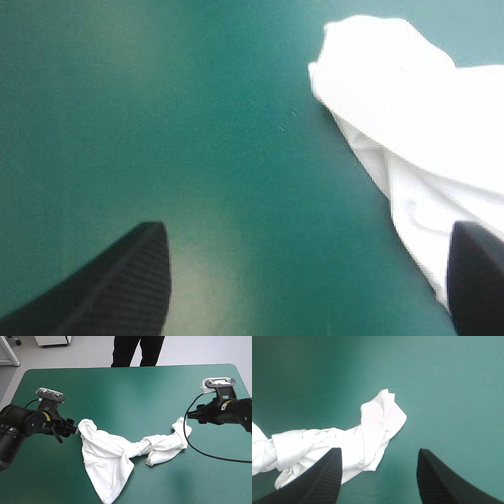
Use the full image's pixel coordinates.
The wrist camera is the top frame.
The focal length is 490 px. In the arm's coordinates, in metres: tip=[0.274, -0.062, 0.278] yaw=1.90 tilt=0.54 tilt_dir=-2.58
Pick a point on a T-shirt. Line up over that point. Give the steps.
T-shirt: pixel (489, 153)
Going straight down, the gripper lands at: (352, 222)
Error right in the picture ≈ 0.089 m
Error up in the picture ≈ 0.043 m
Picture right, in the arm's axes = (cos(yaw), sin(yaw)) = (cos(1.90), sin(1.90)) = (-0.323, 0.946)
Picture up, in the arm's axes = (-sin(yaw), cos(yaw)) = (-0.946, -0.323)
Move = error right * picture right + error up * picture up = 0.089 * (-0.323, 0.946) + 0.043 * (-0.946, -0.323) = (-0.069, 0.070) m
Goal = tip + move = (0.274, -0.062) + (-0.069, 0.070) = (0.205, 0.008) m
Distance to move = sqrt((-0.069)^2 + 0.070^2) = 0.098 m
Lined up to begin with (within 0.02 m)? 0.098 >= 0.02, so no
